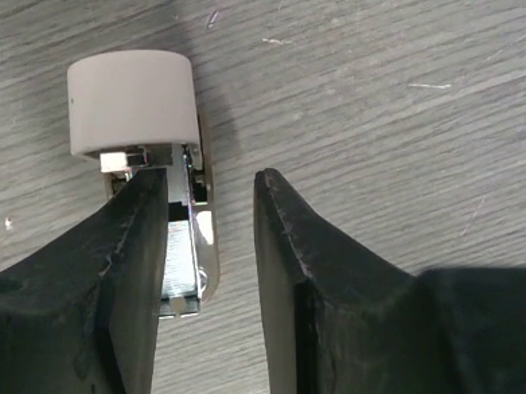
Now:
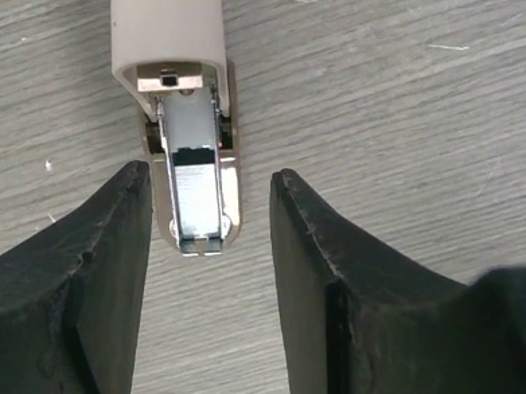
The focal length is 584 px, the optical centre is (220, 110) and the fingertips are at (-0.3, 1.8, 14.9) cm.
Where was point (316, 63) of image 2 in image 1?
[293, 107]
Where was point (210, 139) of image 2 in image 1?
[183, 197]
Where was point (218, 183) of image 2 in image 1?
[193, 241]
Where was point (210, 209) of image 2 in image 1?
[186, 267]
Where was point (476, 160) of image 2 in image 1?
[460, 200]
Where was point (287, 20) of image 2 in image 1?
[261, 63]
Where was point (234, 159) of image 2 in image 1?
[210, 211]
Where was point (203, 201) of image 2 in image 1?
[178, 260]
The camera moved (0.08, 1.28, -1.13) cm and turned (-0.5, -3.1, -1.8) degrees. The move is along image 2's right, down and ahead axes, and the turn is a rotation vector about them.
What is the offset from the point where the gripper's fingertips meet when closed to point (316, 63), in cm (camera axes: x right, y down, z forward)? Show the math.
Match in image 1: (293, 107)
Lens distortion: small
Corrected for the turn = (293, 107) rotated by (0.5, 3.1, 1.8) degrees = (325, 105)
Parallax in y = 105 − 63 = 42 px
Pixels from centre = 105 − 110 = -5 px
Depth = (focal length × move down − pixels from centre × move ahead) / parallax = (584 × 1.28 − (-5) × (-1.13)) / 42 = (747.52 − 5.65) / 42 = 741.87 / 42 = 17.7 cm
Right of the camera = (x − centre x) × depth / focal length = (316 − 220) × 17.7 / 584 = 2.9 cm
Down from the camera = (y − centre y) × depth / focal length = (63 − 110) × 17.7 / 584 = -1.4 cm
Offset = (right, down, depth) − fingertips = (2.9, -1.4, 17.7) − (-0.3, 1.8, 14.9) = (3.2, -3.2, 2.8) cm
Between the fingers? no
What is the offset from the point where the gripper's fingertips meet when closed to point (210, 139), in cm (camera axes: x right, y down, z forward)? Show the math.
Match in image 1: (183, 197)
Lens distortion: small
Corrected for the turn = (183, 197) rotated by (0.5, 3.1, 1.8) degrees = (212, 191)
Parallax in y = 191 − 139 = 52 px
Pixels from centre = 191 − 110 = 81 px
Depth = (focal length × move down − pixels from centre × move ahead) / parallax = (584 × 1.28 − 81 × (-1.13)) / 52 = (747.52 − (-91.53)) / 52 = 839.05 / 52 = 16.1 cm
Right of the camera = (x − centre x) × depth / focal length = (210 − 220) × 16.1 / 584 = -0.3 cm
Down from the camera = (y − centre y) × depth / focal length = (139 − 110) × 16.1 / 584 = 0.8 cm
Offset = (right, down, depth) − fingertips = (-0.3, 0.8, 16.1) − (-0.3, 1.8, 14.9) = (0.0, -1.0, 1.2) cm
Between the fingers? no
